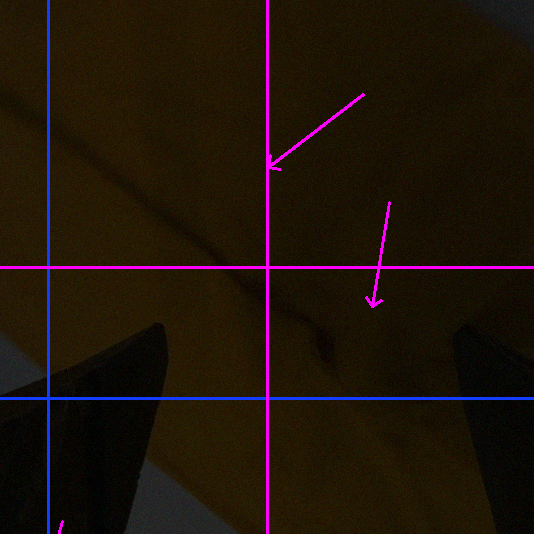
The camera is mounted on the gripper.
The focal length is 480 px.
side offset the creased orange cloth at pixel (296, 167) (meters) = left by 0.004
